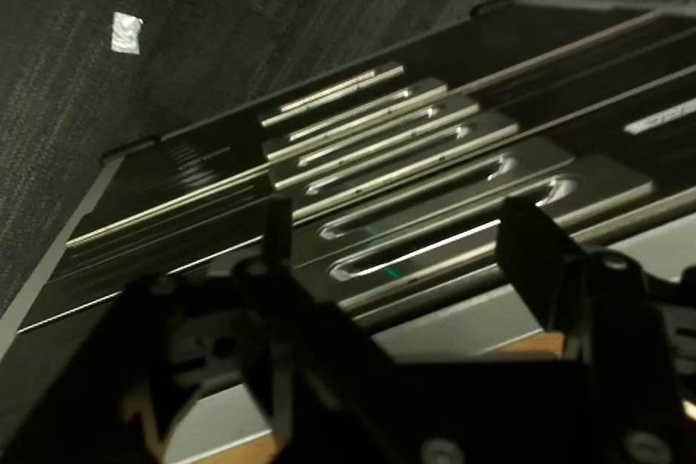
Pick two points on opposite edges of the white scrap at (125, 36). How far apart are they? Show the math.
Real size ≈ 7.4 cm
Endpoints: (124, 53), (128, 14)
Size in pixels = √((128 - 124)² + (53 - 14)²) = 39 px
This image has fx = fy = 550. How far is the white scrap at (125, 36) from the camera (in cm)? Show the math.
Distance from the camera = focal length × real size / size in pixels = 550 × 7.4 / 39 = 104.4 cm
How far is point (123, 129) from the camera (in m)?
1.138
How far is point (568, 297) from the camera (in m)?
0.129
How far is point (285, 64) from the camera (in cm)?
112.7
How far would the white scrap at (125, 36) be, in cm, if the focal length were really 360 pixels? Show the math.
Distance from the camera = focal length × real size / size in pixels = 360 × 7.4 / 39 = 68.3 cm
